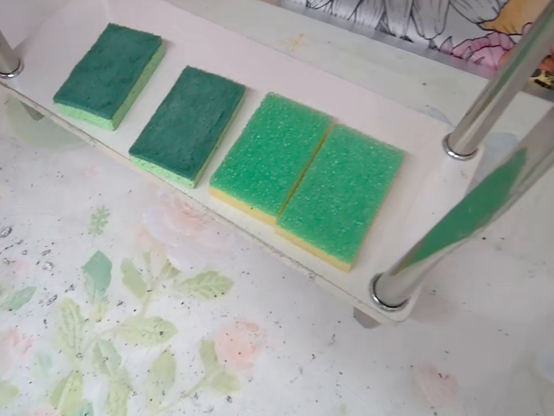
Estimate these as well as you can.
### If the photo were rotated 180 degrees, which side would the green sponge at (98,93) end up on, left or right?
right

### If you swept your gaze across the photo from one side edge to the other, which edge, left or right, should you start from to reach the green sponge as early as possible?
left

